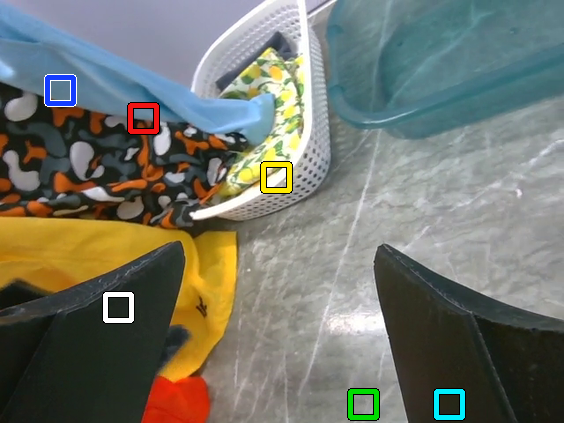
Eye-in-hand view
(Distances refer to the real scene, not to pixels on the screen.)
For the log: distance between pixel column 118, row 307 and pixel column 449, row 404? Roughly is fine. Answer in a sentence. Measured in 3D, the distance from pixel column 118, row 307 to pixel column 449, row 404 is 87 millimeters.
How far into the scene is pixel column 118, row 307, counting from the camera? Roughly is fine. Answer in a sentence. Pixel column 118, row 307 sits 94 millimeters from the camera.
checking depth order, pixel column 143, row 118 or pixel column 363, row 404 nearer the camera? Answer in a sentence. Of pixel column 143, row 118 and pixel column 363, row 404, the lower depth value goes to pixel column 363, row 404.
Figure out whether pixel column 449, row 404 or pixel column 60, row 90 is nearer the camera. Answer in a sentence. The nearer to the camera, of pixel column 60, row 90 and pixel column 449, row 404, is pixel column 449, row 404.
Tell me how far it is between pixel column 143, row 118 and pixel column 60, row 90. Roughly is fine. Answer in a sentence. The direct distance between pixel column 143, row 118 and pixel column 60, row 90 works out to 97 millimeters.
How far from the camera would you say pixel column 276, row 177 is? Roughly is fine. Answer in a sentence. Pixel column 276, row 177 has a depth from the camera of 381 millimeters.
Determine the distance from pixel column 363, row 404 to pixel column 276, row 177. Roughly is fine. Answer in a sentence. As the crow flies, pixel column 363, row 404 to pixel column 276, row 177 is 242 millimeters.
